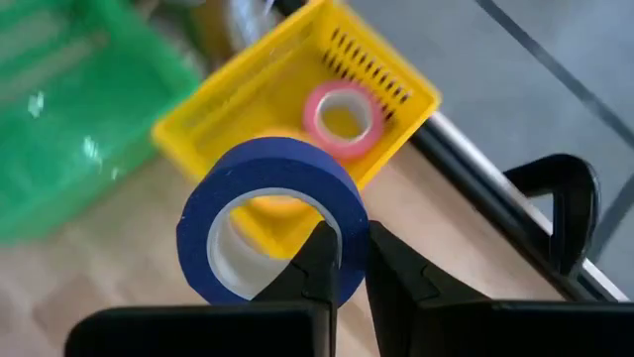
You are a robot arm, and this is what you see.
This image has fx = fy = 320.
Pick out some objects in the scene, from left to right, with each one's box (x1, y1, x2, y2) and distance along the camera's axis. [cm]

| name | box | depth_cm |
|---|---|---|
| green plastic basket | [0, 0, 199, 243] | 23.3 |
| yellow plastic basket | [154, 0, 440, 258] | 24.2 |
| pink tape roll | [303, 80, 383, 159] | 23.8 |

